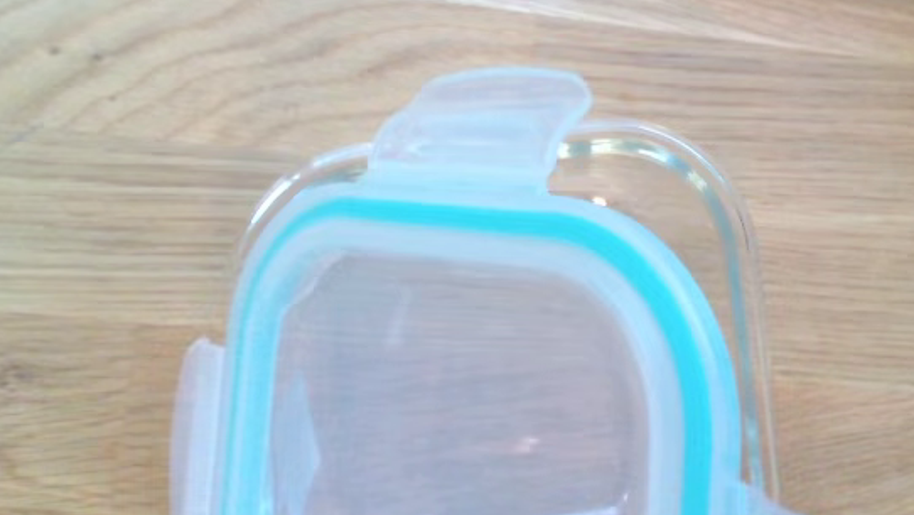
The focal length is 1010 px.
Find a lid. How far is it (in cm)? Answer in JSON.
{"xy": [464, 341], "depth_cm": 29.0}
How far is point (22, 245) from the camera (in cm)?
28.1
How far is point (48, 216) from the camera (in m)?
0.282
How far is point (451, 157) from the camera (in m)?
0.298
